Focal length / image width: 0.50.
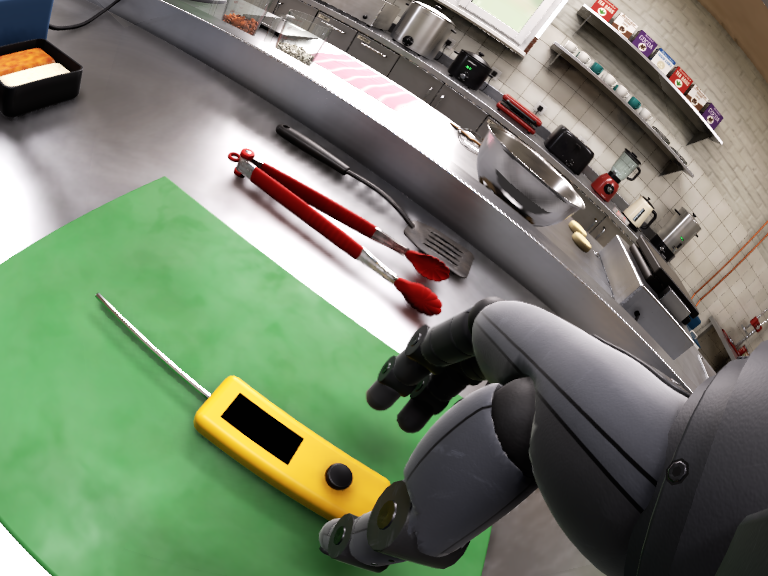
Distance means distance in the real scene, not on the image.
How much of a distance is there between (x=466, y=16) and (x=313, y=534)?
2.823m

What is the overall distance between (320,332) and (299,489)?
0.130 metres

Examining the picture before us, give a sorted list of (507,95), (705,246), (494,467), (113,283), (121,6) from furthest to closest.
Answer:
(705,246) → (507,95) → (121,6) → (113,283) → (494,467)

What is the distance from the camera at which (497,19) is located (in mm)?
2150

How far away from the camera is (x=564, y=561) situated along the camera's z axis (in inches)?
10.39

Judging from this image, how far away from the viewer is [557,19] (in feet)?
6.810

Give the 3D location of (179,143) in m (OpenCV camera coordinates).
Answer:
(-0.231, -0.163, 0.371)

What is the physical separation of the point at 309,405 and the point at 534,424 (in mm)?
196

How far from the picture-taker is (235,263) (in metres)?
0.290

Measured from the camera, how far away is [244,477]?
18.9 centimetres

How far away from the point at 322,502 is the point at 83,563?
0.134 meters

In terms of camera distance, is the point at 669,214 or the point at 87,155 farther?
the point at 669,214

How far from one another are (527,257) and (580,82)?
99.75 inches

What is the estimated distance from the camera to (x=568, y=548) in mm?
276

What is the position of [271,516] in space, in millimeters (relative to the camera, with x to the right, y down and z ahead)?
(-62, 127, 182)

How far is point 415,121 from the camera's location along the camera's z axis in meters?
0.895

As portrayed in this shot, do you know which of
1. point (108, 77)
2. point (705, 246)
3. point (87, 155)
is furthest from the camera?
point (705, 246)

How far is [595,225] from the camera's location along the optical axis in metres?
2.186

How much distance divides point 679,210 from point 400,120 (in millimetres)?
2611

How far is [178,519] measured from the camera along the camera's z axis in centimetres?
15.4

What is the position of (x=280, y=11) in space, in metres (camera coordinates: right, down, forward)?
(-0.704, -1.882, 2.086)

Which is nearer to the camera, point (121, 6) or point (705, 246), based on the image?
point (121, 6)

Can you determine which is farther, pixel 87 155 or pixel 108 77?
pixel 108 77
